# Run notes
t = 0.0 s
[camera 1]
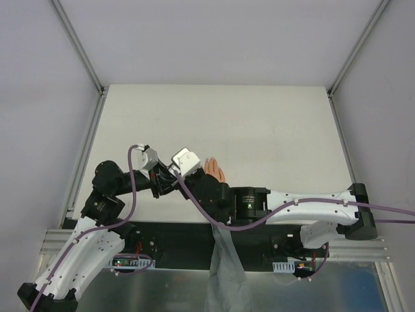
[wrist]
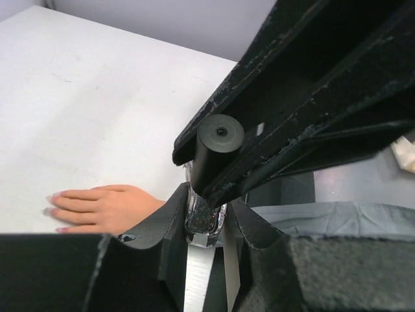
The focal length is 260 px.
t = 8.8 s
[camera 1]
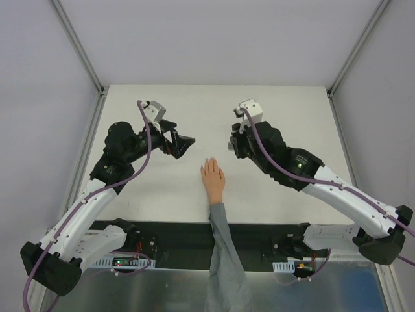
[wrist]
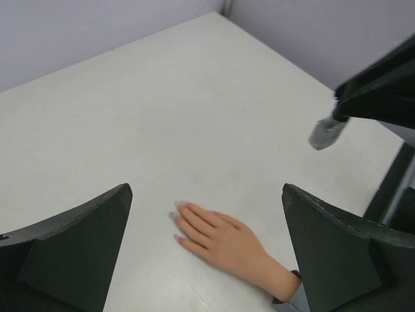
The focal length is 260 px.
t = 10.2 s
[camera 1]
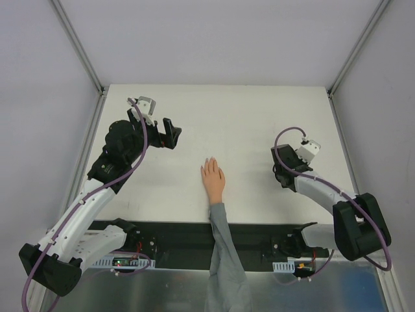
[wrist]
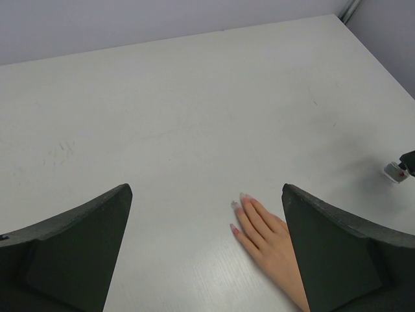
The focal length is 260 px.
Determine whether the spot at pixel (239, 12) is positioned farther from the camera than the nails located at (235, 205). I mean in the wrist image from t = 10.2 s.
yep
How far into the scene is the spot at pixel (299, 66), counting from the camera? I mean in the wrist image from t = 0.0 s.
8.2 cm
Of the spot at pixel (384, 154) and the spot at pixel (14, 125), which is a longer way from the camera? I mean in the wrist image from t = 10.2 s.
the spot at pixel (384, 154)
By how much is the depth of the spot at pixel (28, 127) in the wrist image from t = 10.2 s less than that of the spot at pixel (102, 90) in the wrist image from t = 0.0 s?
12.8 cm
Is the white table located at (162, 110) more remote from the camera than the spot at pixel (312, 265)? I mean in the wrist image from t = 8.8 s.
yep
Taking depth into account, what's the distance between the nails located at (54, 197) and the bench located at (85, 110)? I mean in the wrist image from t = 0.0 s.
21.0 cm
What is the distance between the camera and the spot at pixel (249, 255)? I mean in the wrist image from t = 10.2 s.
41.2 cm
